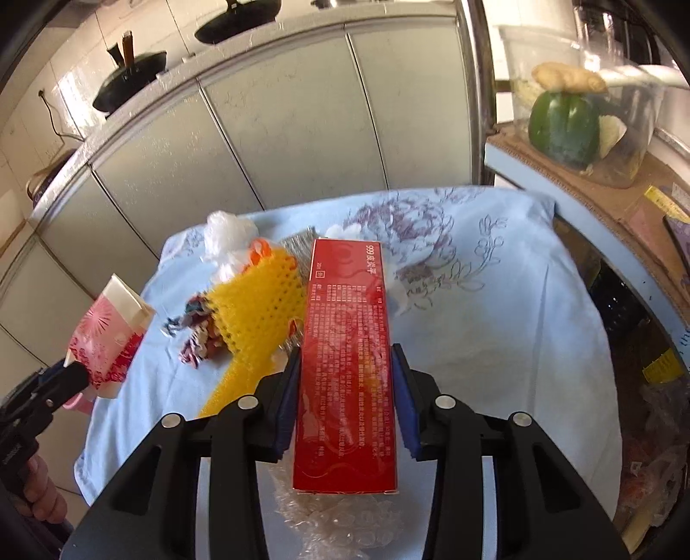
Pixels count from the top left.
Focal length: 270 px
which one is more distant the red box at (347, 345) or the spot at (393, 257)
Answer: the spot at (393, 257)
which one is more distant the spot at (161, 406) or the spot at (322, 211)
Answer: the spot at (322, 211)
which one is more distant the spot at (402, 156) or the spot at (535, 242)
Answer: the spot at (402, 156)
